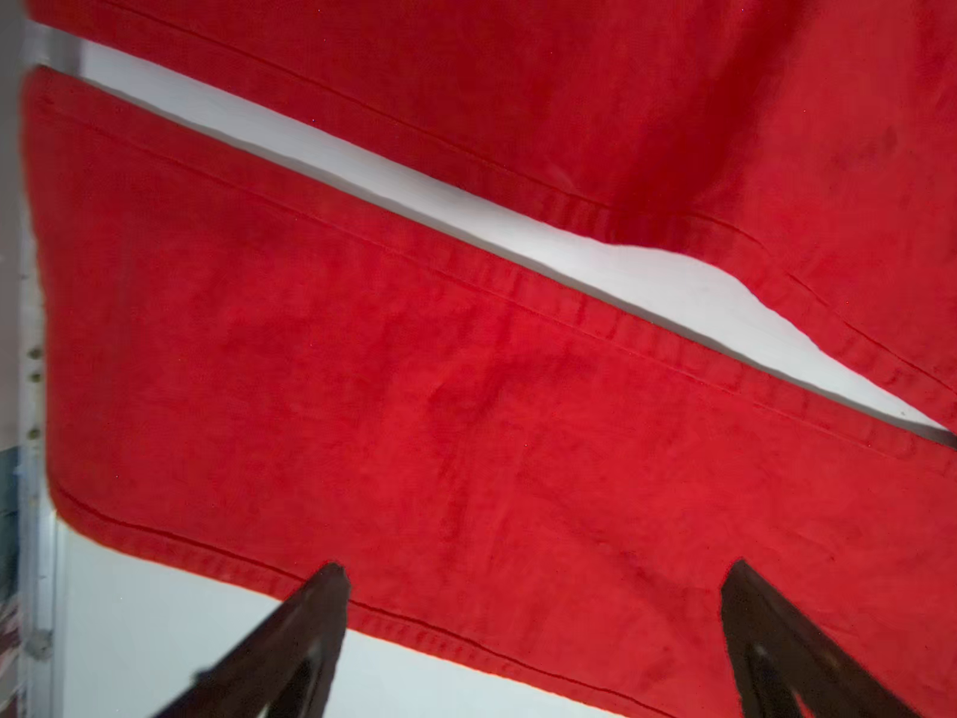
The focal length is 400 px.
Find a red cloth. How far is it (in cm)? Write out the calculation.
Location: (327, 387)
Edge pixels: (456, 660), (604, 303)
Size in pixels = √((604 − 456)² + (660 − 303)²) = 386 px
Actual size ≈ 18.7 cm
Distance from the camera = focal length × actual size ÷ size in pixels = 400 × 18.7 ÷ 386 = 19.4 cm
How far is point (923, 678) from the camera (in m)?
0.226
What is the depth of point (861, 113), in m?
0.178
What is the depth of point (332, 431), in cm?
18.9
